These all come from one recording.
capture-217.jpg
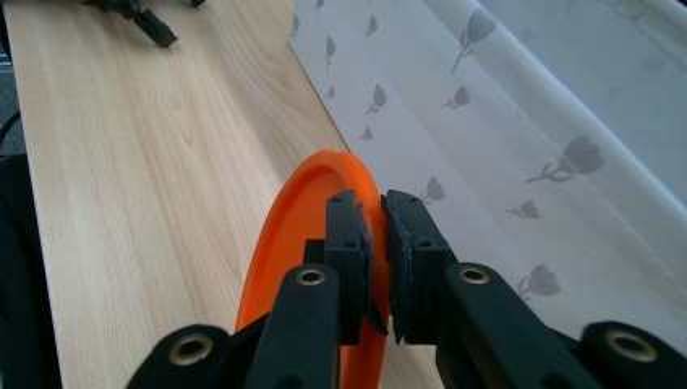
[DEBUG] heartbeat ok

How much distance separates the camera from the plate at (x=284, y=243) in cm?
21.5 cm

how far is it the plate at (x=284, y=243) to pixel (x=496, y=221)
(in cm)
13.6 cm

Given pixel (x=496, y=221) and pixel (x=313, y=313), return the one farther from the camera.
pixel (x=496, y=221)

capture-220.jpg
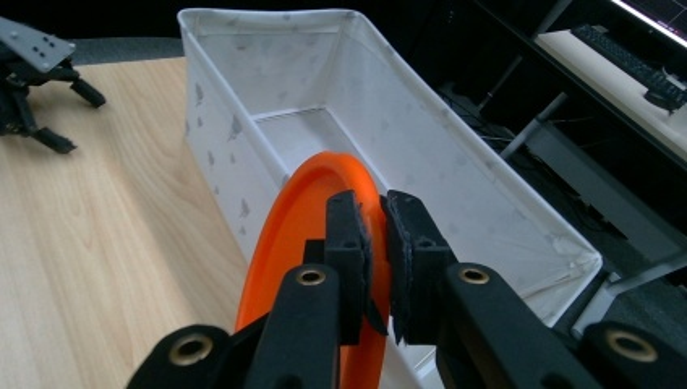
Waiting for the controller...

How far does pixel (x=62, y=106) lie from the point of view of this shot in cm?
48.7 cm

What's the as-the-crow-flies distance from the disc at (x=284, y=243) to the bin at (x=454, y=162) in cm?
34.2 cm

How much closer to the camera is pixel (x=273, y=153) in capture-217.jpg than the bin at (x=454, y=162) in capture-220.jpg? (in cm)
13.2 cm

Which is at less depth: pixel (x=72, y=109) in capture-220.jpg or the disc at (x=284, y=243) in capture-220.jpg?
the disc at (x=284, y=243) in capture-220.jpg

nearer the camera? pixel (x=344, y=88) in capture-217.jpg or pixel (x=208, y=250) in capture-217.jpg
pixel (x=208, y=250) in capture-217.jpg

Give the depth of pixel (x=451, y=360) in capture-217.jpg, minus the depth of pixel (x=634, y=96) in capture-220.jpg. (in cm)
-96.4 cm

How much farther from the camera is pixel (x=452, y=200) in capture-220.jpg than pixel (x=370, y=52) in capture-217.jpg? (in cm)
20.9 cm

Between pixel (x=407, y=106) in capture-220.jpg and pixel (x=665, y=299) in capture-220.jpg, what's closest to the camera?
pixel (x=407, y=106) in capture-220.jpg

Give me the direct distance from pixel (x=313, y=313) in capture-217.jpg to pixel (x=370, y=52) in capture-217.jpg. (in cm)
27.8 cm

